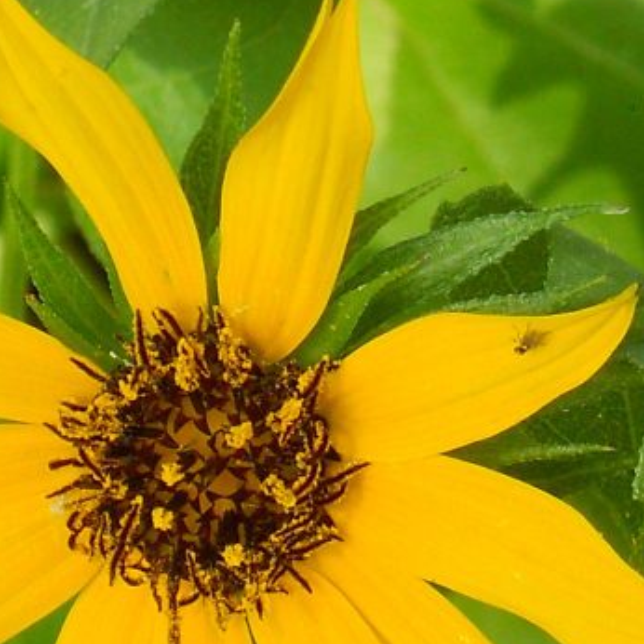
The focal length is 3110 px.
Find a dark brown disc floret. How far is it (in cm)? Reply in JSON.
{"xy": [200, 468], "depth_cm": 18.7}
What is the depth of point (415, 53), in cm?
24.3
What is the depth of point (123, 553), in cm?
18.7
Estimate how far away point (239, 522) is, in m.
0.185
